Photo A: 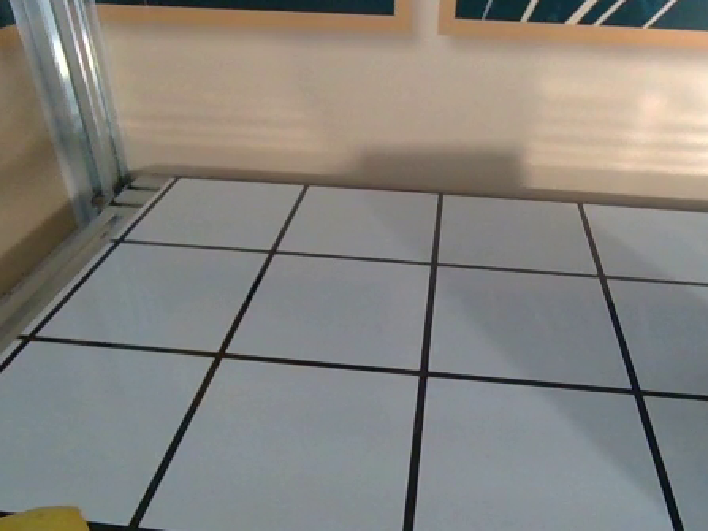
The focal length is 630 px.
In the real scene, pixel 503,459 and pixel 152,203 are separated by 311 mm, point to point.
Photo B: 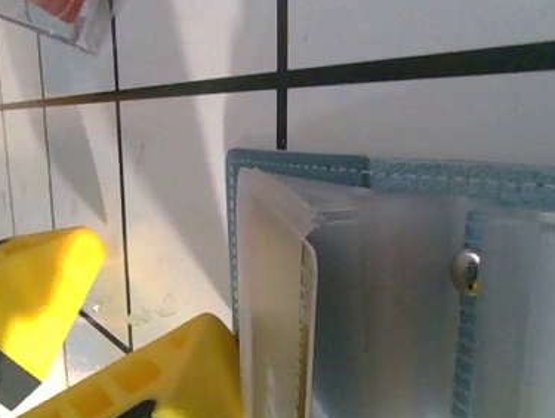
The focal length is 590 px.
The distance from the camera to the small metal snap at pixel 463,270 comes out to 94 mm.
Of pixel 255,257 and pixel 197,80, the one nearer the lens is pixel 255,257.
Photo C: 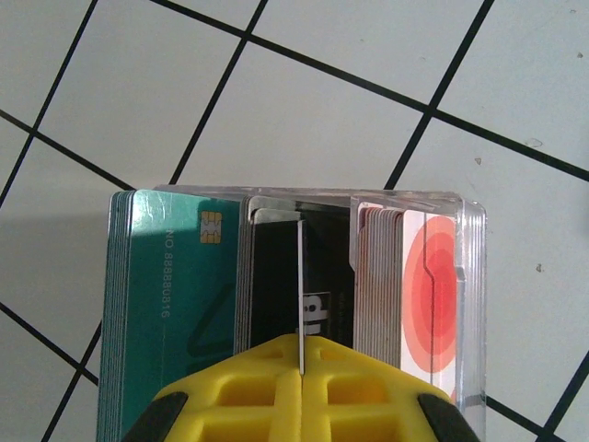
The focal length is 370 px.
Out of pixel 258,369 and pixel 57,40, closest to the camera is pixel 258,369.
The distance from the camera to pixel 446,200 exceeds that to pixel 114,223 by 50 mm.
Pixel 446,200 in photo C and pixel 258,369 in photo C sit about 118 mm from each other.
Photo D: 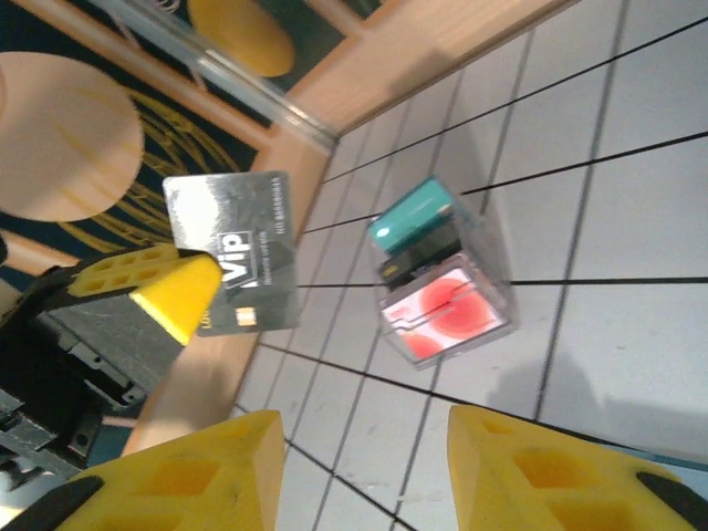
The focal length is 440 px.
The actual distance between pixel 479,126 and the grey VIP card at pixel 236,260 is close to 358 mm.
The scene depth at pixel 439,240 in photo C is 120 mm.
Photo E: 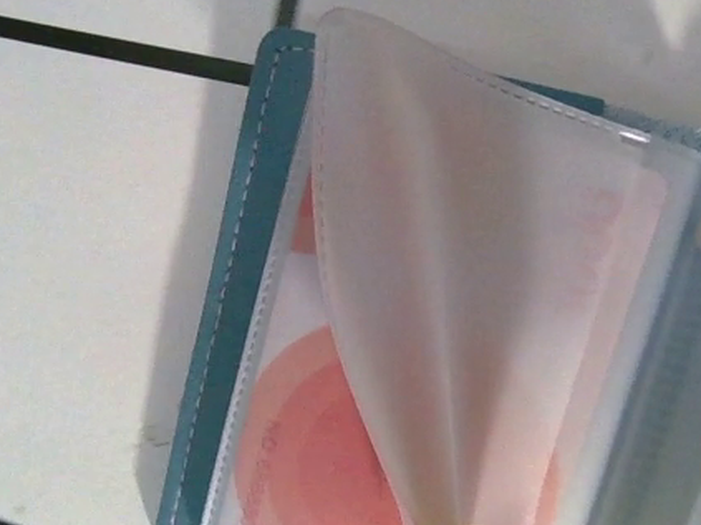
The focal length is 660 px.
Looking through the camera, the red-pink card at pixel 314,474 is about 109 mm away.
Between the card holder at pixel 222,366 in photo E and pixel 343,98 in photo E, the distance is 51 mm.
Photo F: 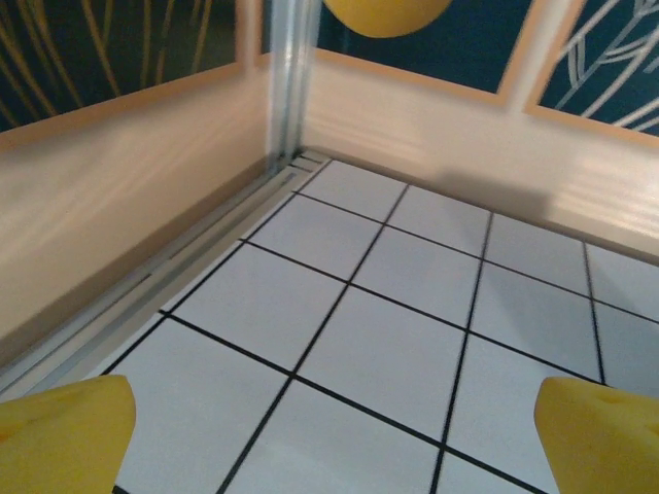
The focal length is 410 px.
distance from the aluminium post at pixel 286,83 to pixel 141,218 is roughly 243 mm
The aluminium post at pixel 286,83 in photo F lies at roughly 490 mm from the camera.
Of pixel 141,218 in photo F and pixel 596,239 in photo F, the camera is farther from pixel 596,239 in photo F.
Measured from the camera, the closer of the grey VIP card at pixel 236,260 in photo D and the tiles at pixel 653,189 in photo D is the grey VIP card.
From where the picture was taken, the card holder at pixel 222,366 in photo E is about 119 mm away.
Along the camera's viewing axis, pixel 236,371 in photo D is 759 mm out.
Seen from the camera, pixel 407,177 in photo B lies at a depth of 105 mm.
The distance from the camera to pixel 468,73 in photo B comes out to 95 mm.
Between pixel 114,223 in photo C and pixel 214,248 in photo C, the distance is 32 mm.
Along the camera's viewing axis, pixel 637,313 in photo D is 261 mm out.
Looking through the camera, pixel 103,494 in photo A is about 237 mm away.
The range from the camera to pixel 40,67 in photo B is 290 mm.
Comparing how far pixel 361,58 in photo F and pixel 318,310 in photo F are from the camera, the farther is pixel 361,58 in photo F.
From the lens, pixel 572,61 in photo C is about 149 mm away.
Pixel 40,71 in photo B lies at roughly 291 mm from the camera.
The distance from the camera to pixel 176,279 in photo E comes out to 128 mm.
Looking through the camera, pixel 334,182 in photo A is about 509 mm away.
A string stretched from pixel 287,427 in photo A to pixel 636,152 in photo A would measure 342 mm.
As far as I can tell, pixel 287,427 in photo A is 266 mm from the camera.
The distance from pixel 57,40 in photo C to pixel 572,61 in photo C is 269 mm.
